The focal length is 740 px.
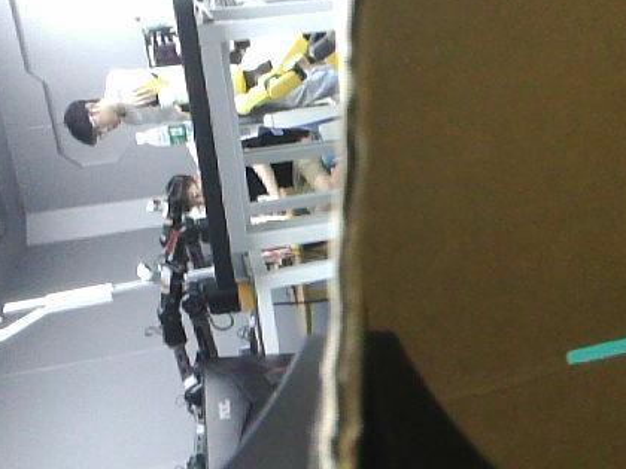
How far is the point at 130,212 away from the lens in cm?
599.5

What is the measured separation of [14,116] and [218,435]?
15.025 ft

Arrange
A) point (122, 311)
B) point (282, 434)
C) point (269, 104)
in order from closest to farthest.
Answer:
point (282, 434) → point (269, 104) → point (122, 311)

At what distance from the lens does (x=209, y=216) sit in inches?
79.89

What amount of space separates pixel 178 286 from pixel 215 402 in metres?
0.343

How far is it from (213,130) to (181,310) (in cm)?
55.6

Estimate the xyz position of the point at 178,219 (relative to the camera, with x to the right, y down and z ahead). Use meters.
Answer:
(-0.462, -0.053, 2.555)

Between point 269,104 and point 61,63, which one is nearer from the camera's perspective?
point 269,104

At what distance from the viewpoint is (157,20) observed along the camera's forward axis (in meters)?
3.310

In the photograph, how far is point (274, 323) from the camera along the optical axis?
7.322 ft

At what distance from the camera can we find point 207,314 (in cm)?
216.7

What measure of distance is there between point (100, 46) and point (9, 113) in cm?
88.0

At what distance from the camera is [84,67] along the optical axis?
18.538 feet

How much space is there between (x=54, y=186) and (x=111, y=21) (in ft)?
4.604

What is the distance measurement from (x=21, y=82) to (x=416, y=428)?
6103 mm

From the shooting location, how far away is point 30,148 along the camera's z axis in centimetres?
585.5

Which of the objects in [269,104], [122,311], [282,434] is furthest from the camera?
[122,311]

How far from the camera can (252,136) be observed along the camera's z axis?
11.733ft

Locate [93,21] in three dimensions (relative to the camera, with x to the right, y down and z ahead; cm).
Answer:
(-163.7, -159.6, 553.1)

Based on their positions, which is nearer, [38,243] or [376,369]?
[376,369]

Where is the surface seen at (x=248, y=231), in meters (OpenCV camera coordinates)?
(-0.182, -0.009, 2.085)

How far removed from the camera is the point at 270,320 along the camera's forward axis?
2214 millimetres
